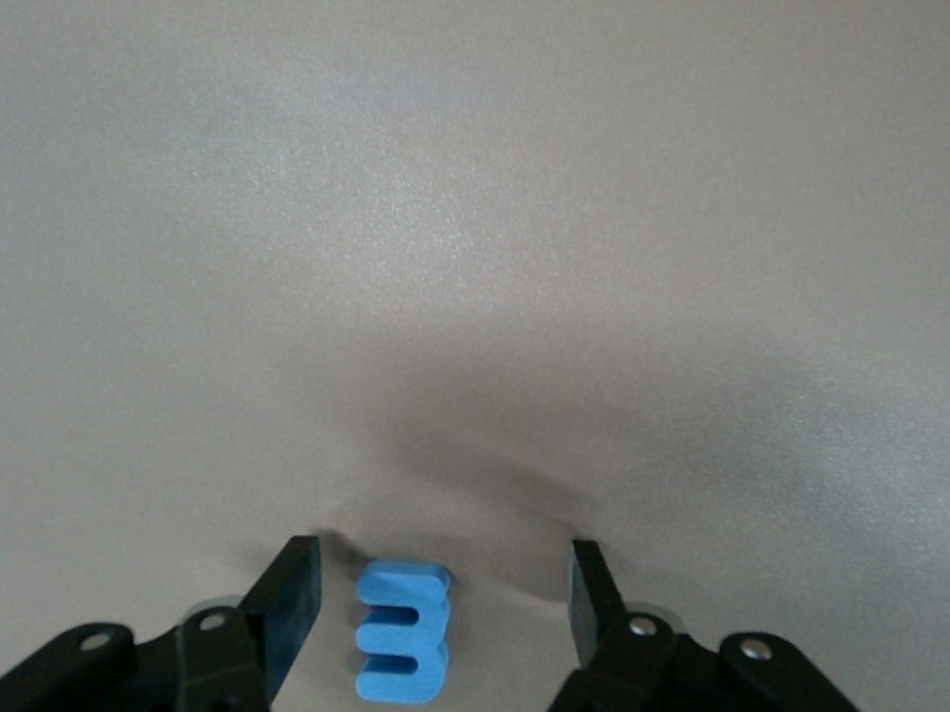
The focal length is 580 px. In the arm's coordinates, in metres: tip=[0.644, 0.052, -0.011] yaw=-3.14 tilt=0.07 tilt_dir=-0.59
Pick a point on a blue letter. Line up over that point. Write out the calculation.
Blue letter: pixel (403, 631)
Spot straight below the gripper: (443, 579)
Error right in the image ≈ -0.009 m
Error up in the image ≈ -0.009 m
Image right, in the arm's axes = (cos(yaw), sin(yaw)) = (cos(-3.14), sin(-3.14)) = (-1.000, -0.002)
Image up, in the arm's axes = (-sin(yaw), cos(yaw)) = (0.002, -1.000)
Move = error right × image right + error up × image up = -0.009 × (-1.000, -0.002) + (-0.009) × (0.002, -1.000) = (0.009, 0.009) m
Goal = tip + move = (0.644, 0.052) + (0.009, 0.009) = (0.653, 0.061) m
Length of the move = √(0.009² + 0.009²) = 0.013 m
Already lined up (within 0.02 m)? 0.013 < 0.02, so yes
